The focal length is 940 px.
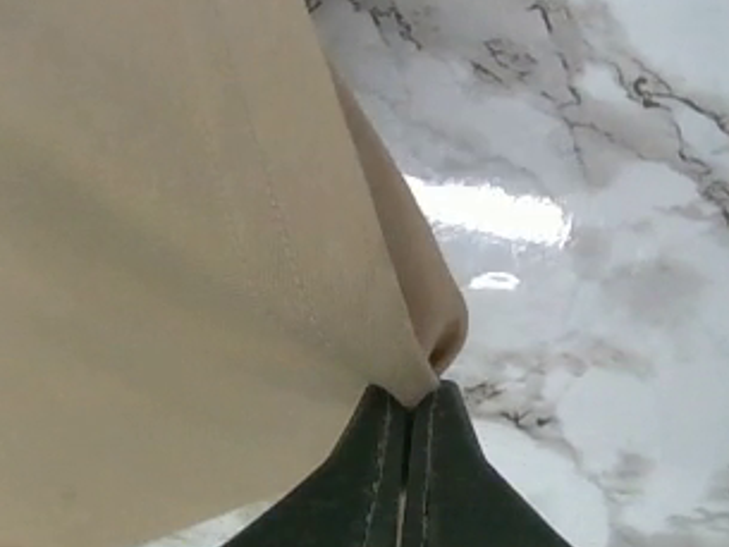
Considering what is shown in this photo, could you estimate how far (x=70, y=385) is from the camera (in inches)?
10.41

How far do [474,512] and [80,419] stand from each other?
199 mm

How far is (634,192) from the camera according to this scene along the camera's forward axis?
9.69 inches

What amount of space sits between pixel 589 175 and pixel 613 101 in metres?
0.020

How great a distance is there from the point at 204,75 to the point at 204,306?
60mm

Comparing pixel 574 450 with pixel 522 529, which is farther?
pixel 574 450

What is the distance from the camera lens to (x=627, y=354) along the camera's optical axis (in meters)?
0.266

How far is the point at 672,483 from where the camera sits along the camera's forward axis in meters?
0.286

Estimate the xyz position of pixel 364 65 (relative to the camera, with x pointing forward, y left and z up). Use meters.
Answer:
(0.232, 0.000, 0.051)

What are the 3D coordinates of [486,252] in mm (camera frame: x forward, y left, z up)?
(253, -33, 6)

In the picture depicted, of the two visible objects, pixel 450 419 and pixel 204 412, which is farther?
pixel 204 412

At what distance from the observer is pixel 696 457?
0.282m

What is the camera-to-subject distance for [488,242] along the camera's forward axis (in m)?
0.252

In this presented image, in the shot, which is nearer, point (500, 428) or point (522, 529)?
point (522, 529)

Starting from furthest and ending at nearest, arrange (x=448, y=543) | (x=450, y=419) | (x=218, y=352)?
(x=218, y=352) > (x=450, y=419) > (x=448, y=543)

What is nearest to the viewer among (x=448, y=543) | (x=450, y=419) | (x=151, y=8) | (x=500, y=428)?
(x=448, y=543)

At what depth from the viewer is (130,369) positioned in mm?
260

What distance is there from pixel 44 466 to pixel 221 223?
0.097 m

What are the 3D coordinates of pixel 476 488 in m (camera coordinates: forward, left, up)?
(0.099, -0.012, -0.023)

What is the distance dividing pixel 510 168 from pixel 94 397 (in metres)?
0.129

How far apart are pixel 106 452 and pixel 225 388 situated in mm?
44

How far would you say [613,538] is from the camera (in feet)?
0.964

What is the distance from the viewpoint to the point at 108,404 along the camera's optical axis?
0.265 m
